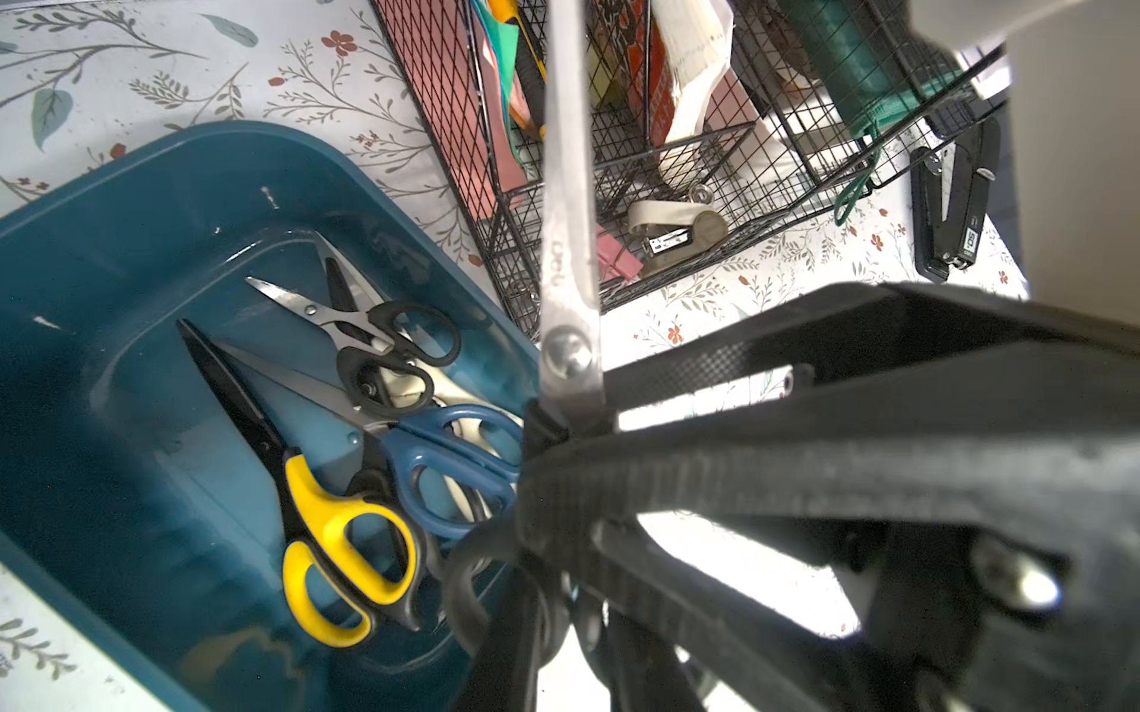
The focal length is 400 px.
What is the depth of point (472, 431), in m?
0.23
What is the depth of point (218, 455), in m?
0.19
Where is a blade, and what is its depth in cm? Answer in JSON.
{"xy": [303, 384], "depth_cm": 20.6}
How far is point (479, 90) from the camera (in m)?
0.17
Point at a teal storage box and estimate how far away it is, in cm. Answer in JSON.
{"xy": [140, 515], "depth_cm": 16.6}
